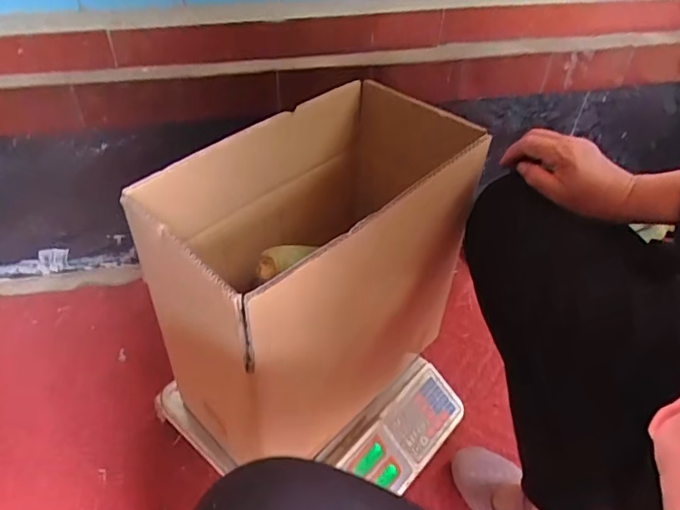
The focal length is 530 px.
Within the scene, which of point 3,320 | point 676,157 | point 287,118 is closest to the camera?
point 287,118

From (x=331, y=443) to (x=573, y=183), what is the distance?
0.418m

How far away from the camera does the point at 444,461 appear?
765 millimetres

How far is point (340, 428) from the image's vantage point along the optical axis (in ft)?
2.197

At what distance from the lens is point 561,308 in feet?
1.813

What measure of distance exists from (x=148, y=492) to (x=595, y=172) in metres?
0.674

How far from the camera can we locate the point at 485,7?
0.903 m

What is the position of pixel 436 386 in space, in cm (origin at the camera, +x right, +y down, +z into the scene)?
(14.5, 19.9, 80.4)

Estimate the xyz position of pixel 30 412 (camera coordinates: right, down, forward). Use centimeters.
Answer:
(-47.6, 24.2, 78.1)

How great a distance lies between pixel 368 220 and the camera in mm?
444

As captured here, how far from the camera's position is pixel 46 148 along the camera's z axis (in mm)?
839

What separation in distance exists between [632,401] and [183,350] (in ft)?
1.530

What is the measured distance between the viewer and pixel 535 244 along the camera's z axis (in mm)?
555

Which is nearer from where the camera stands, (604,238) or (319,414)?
(604,238)

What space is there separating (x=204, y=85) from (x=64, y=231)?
0.390m

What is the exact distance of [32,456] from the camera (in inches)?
28.86

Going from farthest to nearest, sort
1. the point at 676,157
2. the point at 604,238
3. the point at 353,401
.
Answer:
the point at 676,157 → the point at 353,401 → the point at 604,238

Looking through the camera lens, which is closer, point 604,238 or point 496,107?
point 604,238

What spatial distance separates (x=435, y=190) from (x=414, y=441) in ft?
1.295

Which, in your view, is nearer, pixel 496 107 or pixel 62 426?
pixel 62 426

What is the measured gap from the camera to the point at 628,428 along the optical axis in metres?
0.558

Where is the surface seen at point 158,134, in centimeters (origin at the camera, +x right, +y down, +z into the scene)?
(-30.3, -20.1, 85.8)

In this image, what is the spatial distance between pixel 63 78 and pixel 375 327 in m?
0.570
